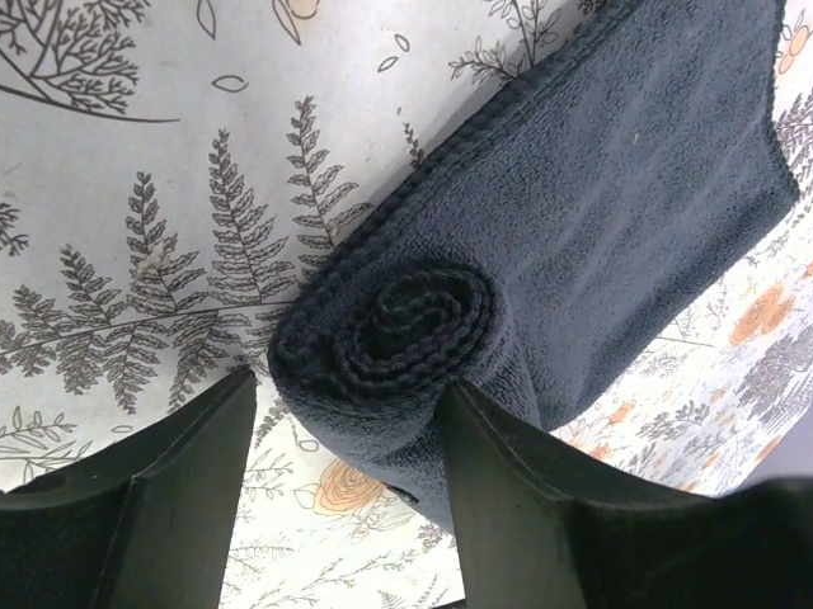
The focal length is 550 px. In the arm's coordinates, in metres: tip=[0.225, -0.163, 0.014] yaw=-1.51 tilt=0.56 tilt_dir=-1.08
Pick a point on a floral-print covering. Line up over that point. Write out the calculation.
Floral-print covering: pixel (102, 164)
Where the gripper would land: (343, 381)
Gap right in the image: about -0.043 m
Gap up in the image: about 0.066 m
Image right, in the arm's axes = (cos(yaw), sin(yaw)) = (cos(-1.51), sin(-1.51)) = (0.061, -0.998)
Image up, in the arm's axes = (-sin(yaw), cos(yaw)) = (0.998, 0.061)
Move = gap right * image right + gap up * image up = -0.043 * (0.061, -0.998) + 0.066 * (0.998, 0.061) = (0.063, 0.047) m
Goal = tip + move = (0.225, -0.163) + (0.063, 0.047) = (0.288, -0.116) m
Distance to move = sqrt(0.063^2 + 0.047^2) = 0.079 m
Already lined up (within 0.02 m)? 0.079 >= 0.02, so no
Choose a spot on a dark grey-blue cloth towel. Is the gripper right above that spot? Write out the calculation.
Dark grey-blue cloth towel: pixel (606, 187)
Where the gripper would land: (343, 381)
Gap right in the image: about 0.097 m
Gap up in the image: about 0.034 m
Image right, in the arm's axes = (cos(yaw), sin(yaw)) = (cos(-1.51), sin(-1.51)) = (0.061, -0.998)
Image up, in the arm's axes = (-sin(yaw), cos(yaw)) = (0.998, 0.061)
Move = gap right * image right + gap up * image up = 0.097 * (0.061, -0.998) + 0.034 * (0.998, 0.061) = (0.040, -0.095) m
Goal = tip + move = (0.225, -0.163) + (0.040, -0.095) = (0.265, -0.258) m
Distance to move = sqrt(0.040^2 + (-0.095)^2) = 0.103 m
Lined up (within 0.02 m)? 0.103 >= 0.02, so no
